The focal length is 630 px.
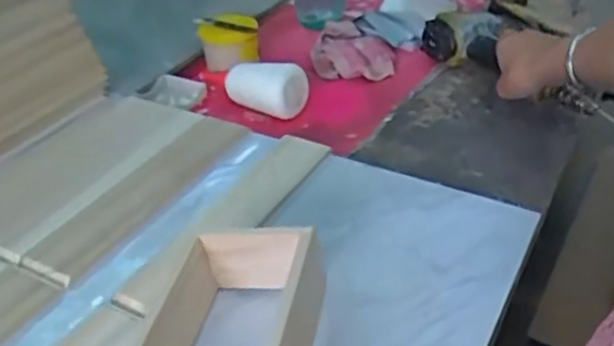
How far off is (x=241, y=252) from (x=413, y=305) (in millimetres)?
142

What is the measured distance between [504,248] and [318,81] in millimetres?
378

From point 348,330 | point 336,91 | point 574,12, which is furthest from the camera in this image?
point 574,12

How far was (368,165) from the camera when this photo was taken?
662 millimetres

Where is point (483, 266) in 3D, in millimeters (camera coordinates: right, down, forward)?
(148, 78, 530)

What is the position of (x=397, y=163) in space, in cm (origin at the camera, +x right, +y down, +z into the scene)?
(9.8, -1.0, 68.0)

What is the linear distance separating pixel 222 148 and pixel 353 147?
0.480 feet

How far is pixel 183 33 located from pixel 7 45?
0.500 meters

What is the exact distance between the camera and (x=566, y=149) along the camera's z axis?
68.0cm

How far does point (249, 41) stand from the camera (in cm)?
87.3

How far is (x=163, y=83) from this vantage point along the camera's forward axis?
838 mm

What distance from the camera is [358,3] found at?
43.06 inches

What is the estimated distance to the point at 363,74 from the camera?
85.1 centimetres

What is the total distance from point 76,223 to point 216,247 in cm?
17.1

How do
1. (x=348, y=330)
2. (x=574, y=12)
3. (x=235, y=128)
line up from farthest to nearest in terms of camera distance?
(x=574, y=12) > (x=235, y=128) > (x=348, y=330)

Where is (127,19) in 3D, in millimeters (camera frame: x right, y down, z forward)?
(-312, -269, 1105)

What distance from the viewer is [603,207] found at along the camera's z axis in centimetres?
110.2

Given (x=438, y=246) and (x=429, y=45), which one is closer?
(x=438, y=246)

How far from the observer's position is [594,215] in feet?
3.600

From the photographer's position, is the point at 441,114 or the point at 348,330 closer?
the point at 348,330

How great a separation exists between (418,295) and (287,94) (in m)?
0.318

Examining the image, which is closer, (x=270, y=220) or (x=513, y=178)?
(x=270, y=220)

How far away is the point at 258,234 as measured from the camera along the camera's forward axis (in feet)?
1.570
